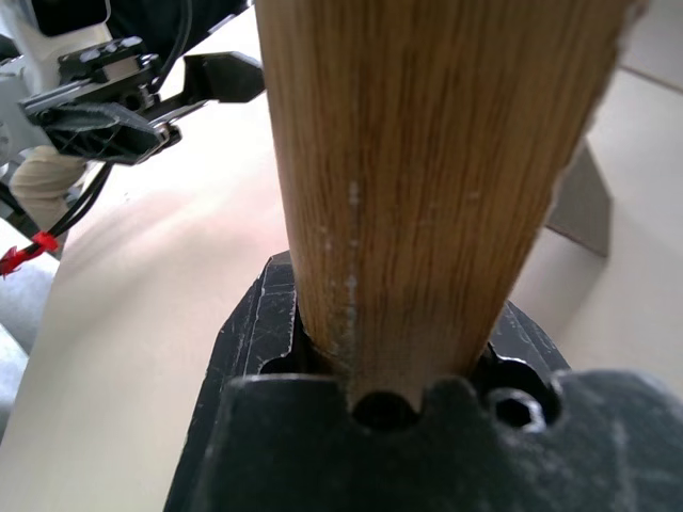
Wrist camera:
Input: Tell me the distance between the camera and the surface at <223, 91>.
Output: Approx. 0.258 meters.
Input: Need to know the nearer one: the surface at <148, 303> or the surface at <191, 432>.
Output: The surface at <191, 432>.
Input: whether the surface at <92, 133> is farther from the viewer than the surface at <52, 289>
Output: No.
Input: Camera-to-surface at <120, 251> range?
Output: Approx. 0.314 meters.
Input: How far does the surface at <126, 139> lie from the point of view of this shot?
Output: Approx. 0.195 meters.
Input: Using depth, how far is the surface at <148, 303> from the surface at <223, 91>?
Output: Approx. 0.138 meters.
